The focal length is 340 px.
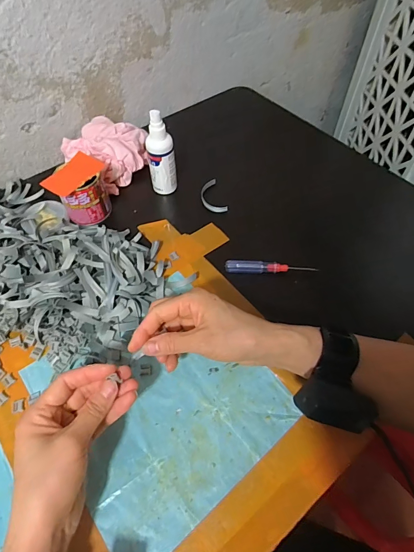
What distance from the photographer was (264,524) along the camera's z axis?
313mm

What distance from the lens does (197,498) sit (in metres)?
0.321

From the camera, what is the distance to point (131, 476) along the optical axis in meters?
0.330

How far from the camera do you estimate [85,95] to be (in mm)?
545

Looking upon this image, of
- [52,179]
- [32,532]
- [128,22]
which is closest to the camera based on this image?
[32,532]

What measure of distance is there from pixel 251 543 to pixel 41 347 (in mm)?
294

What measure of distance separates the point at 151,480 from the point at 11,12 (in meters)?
0.567

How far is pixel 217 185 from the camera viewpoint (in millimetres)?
842

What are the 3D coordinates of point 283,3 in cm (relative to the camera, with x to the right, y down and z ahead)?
(15.2, -54.0, 67.0)

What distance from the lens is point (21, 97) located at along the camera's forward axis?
1.612ft

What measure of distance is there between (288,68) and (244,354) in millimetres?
765

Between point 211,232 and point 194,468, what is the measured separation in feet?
0.988

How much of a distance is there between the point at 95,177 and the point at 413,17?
0.661 meters

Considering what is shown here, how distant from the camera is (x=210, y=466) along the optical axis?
339 millimetres

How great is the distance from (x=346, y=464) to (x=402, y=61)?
73.7cm

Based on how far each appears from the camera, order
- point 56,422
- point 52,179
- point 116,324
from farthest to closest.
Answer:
point 52,179, point 116,324, point 56,422

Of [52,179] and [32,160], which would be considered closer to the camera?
[52,179]

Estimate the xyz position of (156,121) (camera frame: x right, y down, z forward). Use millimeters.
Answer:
(-68, -204, 449)

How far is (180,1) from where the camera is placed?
543 millimetres

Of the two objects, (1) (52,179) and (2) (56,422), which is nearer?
(2) (56,422)

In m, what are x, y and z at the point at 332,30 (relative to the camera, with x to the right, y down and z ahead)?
(0.301, -0.588, 0.812)

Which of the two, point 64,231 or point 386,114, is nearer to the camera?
point 64,231

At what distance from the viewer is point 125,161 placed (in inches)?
21.27
